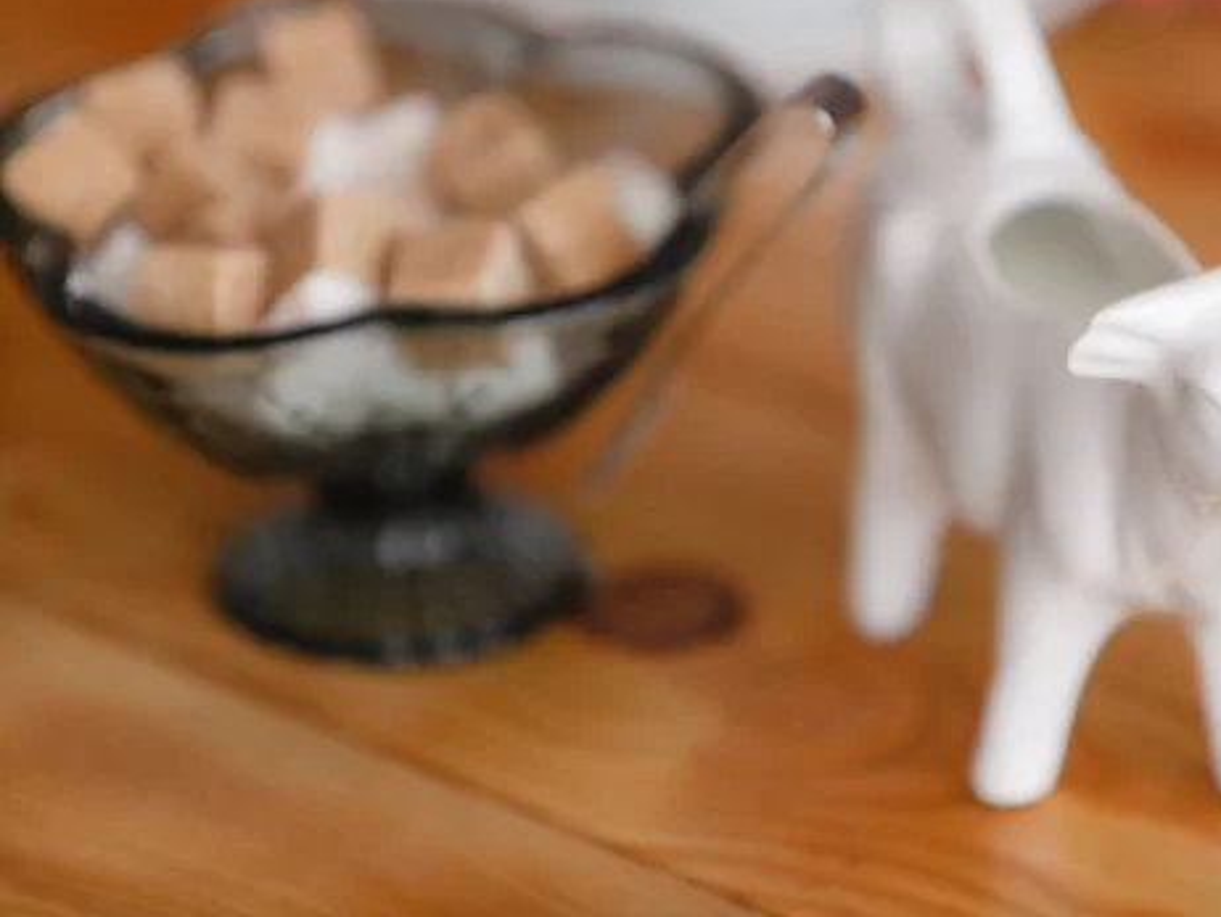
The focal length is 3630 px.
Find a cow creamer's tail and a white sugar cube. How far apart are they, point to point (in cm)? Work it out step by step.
Cow creamer's tail: at (1008, 141), depth ≈ 48.6 cm
White sugar cube: at (373, 149), depth ≈ 52.8 cm
Gap across the image ≈ 9.0 cm
Depth gap = 52.8 − 48.6 = 4.2 cm
Straight-line distance = √(gap across the image² + depth gap²) = √(9.0² + 4.2²) = 9.9 cm
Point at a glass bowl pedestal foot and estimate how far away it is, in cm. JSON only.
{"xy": [400, 572], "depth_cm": 52.1}
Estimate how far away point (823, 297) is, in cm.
59.8
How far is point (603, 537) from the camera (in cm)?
54.2
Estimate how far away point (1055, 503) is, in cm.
46.1
